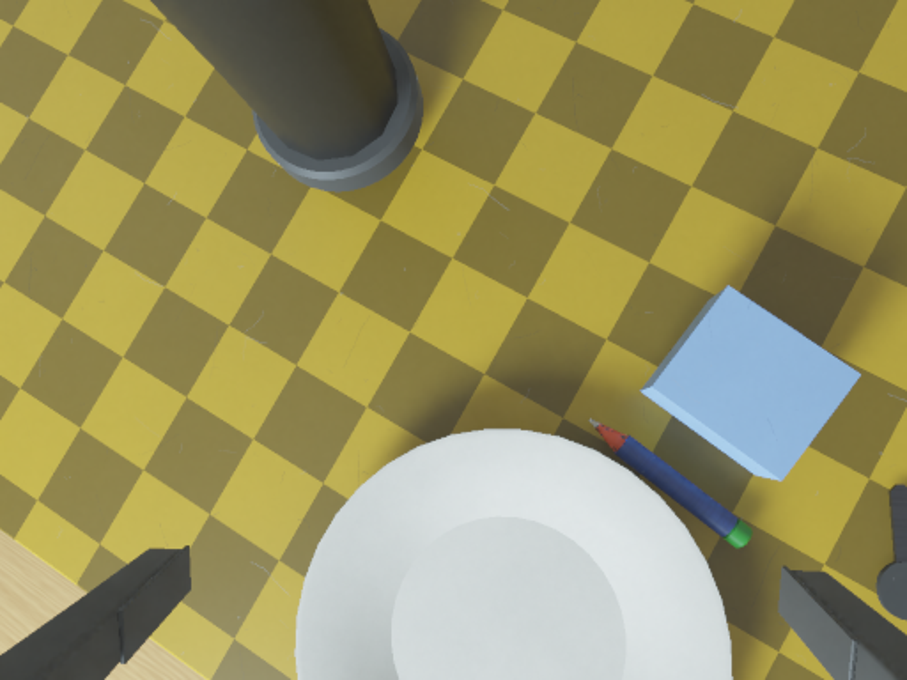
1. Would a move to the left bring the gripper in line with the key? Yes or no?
no
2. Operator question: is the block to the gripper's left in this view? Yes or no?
no
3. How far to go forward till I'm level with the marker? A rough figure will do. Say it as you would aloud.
twenty centimetres
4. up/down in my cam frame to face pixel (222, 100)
up
